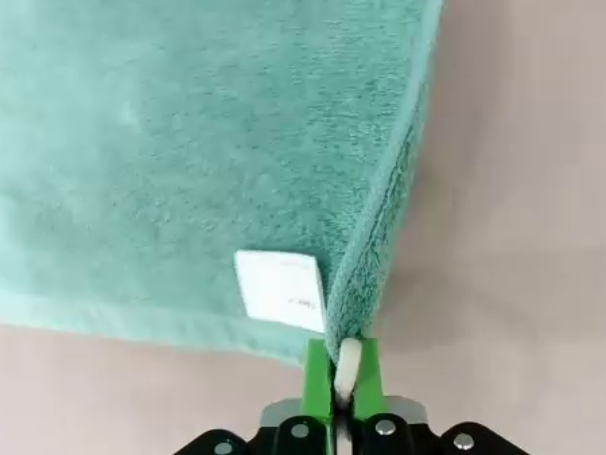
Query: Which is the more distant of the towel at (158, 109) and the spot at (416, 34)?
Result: towel at (158, 109)
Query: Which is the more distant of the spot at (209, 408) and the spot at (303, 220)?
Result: spot at (209, 408)
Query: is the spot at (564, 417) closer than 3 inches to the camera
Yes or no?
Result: no
